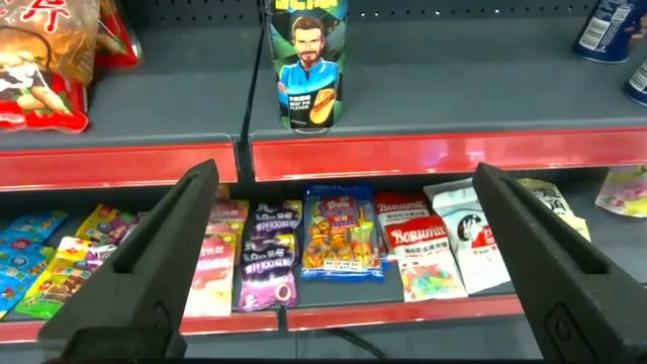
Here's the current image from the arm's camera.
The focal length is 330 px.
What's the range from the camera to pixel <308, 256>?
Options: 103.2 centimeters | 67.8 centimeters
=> 67.8 centimeters
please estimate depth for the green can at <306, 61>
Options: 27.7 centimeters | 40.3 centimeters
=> 27.7 centimeters
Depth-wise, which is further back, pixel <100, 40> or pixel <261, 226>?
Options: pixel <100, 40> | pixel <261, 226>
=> pixel <261, 226>
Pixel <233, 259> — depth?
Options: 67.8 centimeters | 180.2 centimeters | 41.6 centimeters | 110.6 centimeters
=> 67.8 centimeters
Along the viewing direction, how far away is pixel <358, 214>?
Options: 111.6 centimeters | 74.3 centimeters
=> 74.3 centimeters
